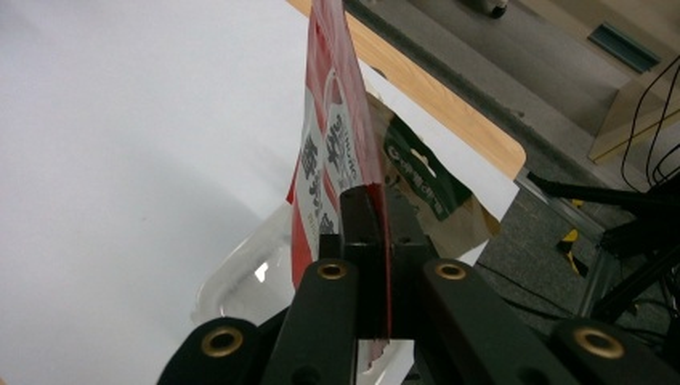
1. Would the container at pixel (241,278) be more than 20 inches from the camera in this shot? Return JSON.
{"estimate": false}
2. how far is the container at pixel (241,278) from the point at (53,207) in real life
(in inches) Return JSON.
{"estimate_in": 7.2}
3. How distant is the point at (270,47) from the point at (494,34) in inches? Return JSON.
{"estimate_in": 61.0}
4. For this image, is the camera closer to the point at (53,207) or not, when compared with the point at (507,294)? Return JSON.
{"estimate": true}
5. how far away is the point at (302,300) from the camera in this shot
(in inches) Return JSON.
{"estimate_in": 2.5}
